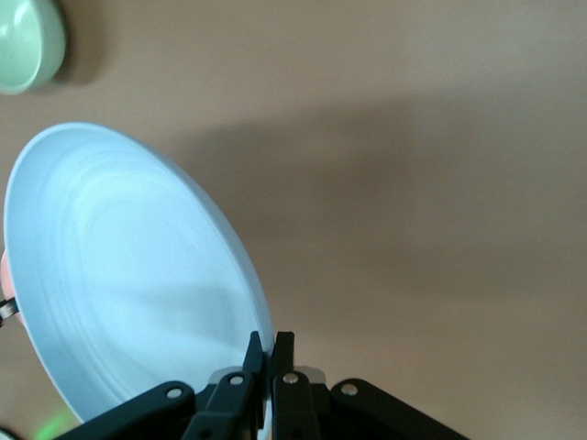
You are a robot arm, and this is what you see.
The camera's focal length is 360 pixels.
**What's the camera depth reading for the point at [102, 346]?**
23.8 cm.

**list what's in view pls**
A light blue plate, a pale green cup or bowl, part of a pink object, and the black gripper.

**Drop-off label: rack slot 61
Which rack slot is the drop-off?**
The drop-off is rack slot 61.

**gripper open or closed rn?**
Closed, gripping a rim.

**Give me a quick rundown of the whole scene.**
A black two-finger gripper at the bottom is holding a light blue plate by its rim, tilted up over a plain beige-brown surface. A pale green cup or bowl is partly in view at the top left, and a bit of something pink shows behind the plate. There's a broad soft shadow on the surface and a green glow at the lower left.

